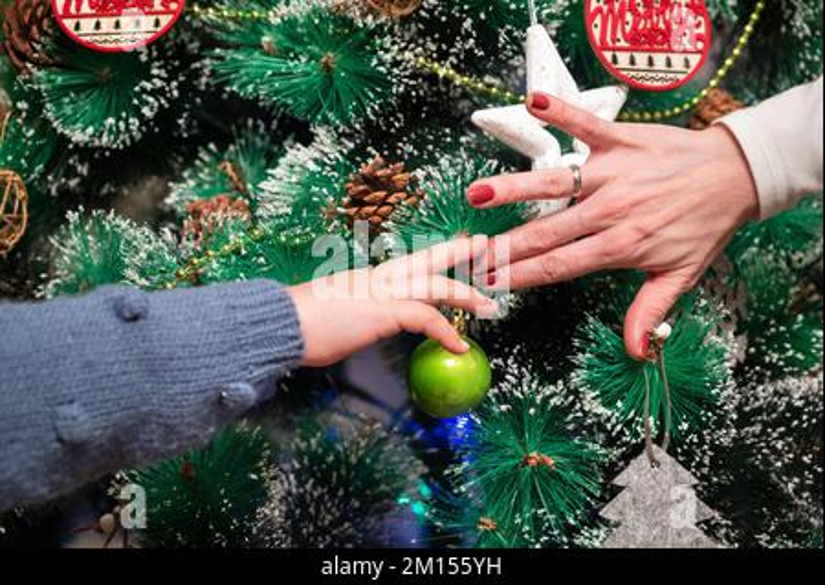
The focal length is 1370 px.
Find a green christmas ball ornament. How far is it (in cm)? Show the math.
Position in the image: (448, 378)
Edge pixels: (409, 382), (492, 376)
Size in pixels = √((492 − 409)² + (382 − 376)²) = 83 px
True size ≈ 5.2 cm
Depth = focal length × true size ÷ size in pixels = 1370 × 5.2 ÷ 83 = 85.8 cm
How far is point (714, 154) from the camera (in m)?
0.876
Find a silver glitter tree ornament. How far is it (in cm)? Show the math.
Position in the image: (657, 507)
Edge pixels: (615, 479), (719, 547)
Size in pixels = √((719 − 615)² + (547 − 479)²) = 124 px
True size ≈ 8.2 cm
Depth = focal length × true size ÷ size in pixels = 1370 × 8.2 ÷ 124 = 90.6 cm
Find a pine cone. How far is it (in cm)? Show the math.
Position in the image: (380, 193)
Edge pixels: (345, 213), (411, 175)
Size in pixels = √((411 − 345)² + (213 − 175)²) = 76 px
True size ≈ 5.0 cm
Depth = focal length × true size ÷ size in pixels = 1370 × 5.0 ÷ 76 = 90.1 cm
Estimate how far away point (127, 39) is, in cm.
89.8
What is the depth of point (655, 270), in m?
0.893
